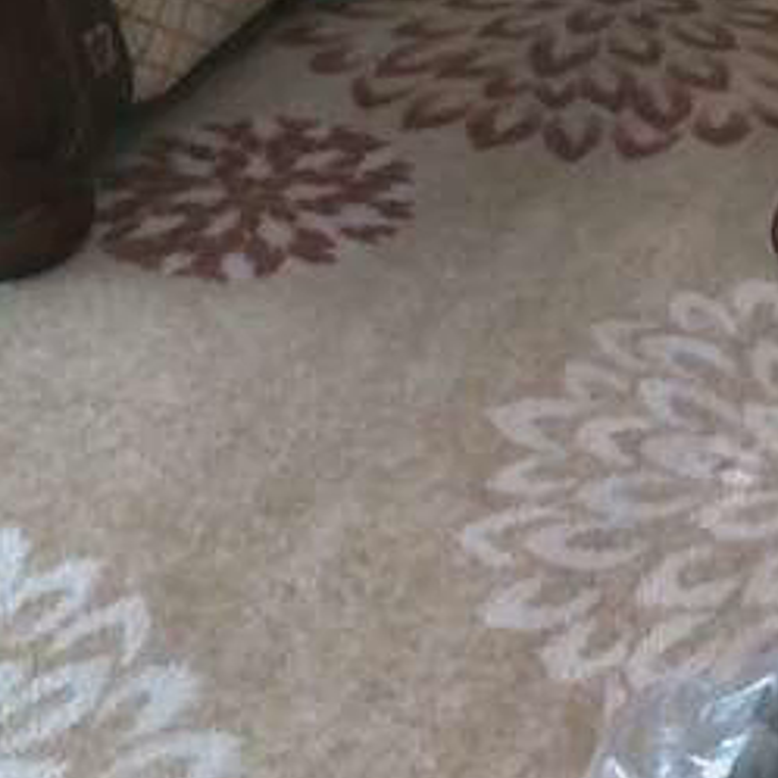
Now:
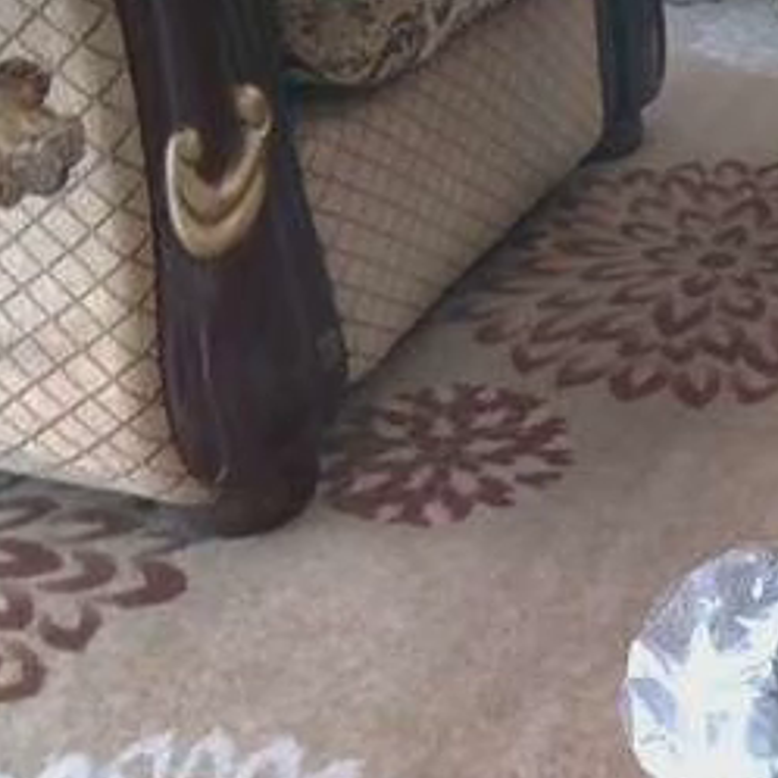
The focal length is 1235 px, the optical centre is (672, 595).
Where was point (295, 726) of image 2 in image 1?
[23, 515]
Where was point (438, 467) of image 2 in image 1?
[247, 212]
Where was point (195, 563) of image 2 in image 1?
out of view
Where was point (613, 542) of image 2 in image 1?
[449, 311]
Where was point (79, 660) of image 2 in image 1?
out of view
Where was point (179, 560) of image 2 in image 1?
out of view
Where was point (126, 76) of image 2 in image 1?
out of view
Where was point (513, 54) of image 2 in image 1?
out of view
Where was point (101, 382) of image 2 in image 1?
out of view
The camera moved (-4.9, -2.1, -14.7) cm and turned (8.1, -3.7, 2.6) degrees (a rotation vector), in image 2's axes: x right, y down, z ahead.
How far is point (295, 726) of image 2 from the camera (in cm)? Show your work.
Match in image 1: (23, 515)
Lens distortion: small
Corrected for the turn = (23, 515) rotated by (-8.1, 3.7, -2.6) degrees = (121, 717)
Disparity in x = 121 - 295 = -174 px
Pixels from centre = 121 - 672 = -551 px
Depth = (focal length * move right - pixels from centre * move ahead) / disparity = (1235 * (-4.9) - (-551) * (-14.7)) / (-174) = (-6051.5 - 8099.7) / (-174) = -14151.2 / (-174) = 81.3 cm
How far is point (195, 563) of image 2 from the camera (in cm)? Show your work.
Match in image 1: out of view, so can't triangulate
Depth by eye: about 94.3 cm
